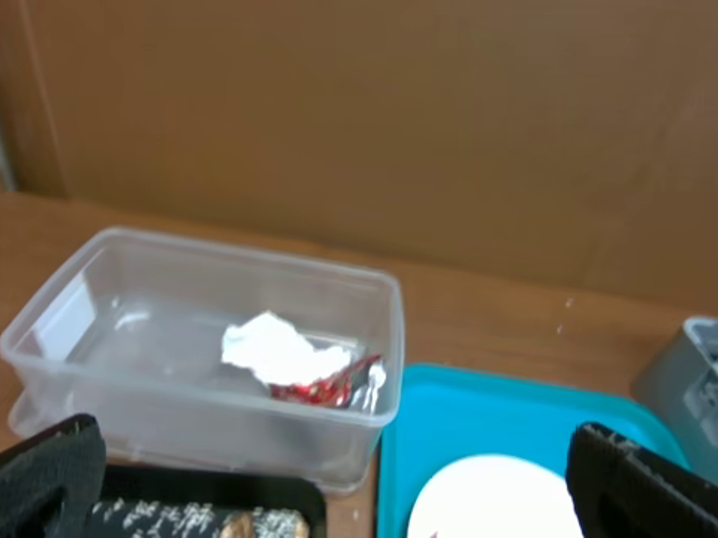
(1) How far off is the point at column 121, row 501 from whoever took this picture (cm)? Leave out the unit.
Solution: 37.5
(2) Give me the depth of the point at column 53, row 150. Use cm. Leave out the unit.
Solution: 68.2
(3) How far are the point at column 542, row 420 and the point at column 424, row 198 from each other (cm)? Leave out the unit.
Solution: 31.7
